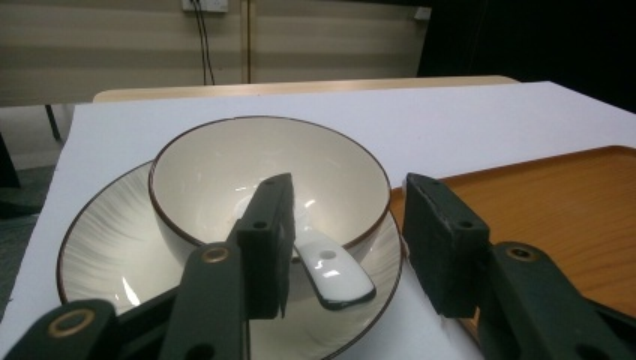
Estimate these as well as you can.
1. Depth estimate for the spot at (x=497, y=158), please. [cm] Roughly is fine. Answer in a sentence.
Looking through the camera, the spot at (x=497, y=158) is about 35 cm away.
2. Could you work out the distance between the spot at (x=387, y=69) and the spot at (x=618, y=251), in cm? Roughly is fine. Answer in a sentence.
The distance from the spot at (x=387, y=69) to the spot at (x=618, y=251) is 164 cm.
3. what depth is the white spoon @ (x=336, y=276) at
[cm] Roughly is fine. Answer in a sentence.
The white spoon @ (x=336, y=276) is at a depth of 10 cm.
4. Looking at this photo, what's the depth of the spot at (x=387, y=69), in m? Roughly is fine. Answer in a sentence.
The distance between the lens and the spot at (x=387, y=69) is 1.74 m.
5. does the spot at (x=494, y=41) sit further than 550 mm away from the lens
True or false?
True
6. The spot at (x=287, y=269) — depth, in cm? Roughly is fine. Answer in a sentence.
The depth of the spot at (x=287, y=269) is 9 cm.
